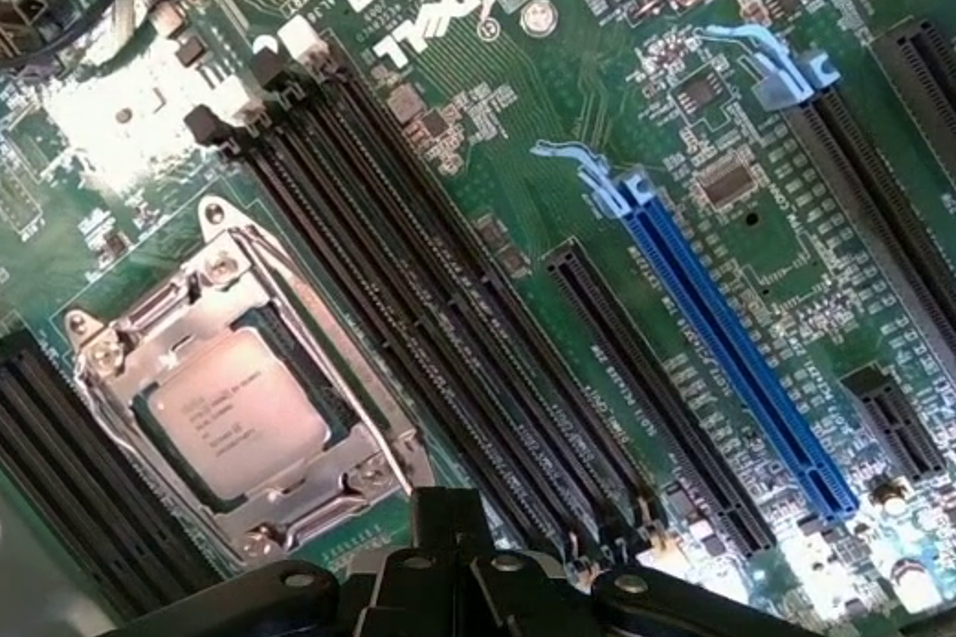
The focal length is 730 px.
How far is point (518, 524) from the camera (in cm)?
19.3
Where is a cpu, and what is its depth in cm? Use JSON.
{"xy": [228, 412], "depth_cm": 19.8}
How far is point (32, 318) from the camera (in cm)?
21.4
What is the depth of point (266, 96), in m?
0.17
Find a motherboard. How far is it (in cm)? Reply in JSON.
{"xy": [538, 103], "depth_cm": 16.8}
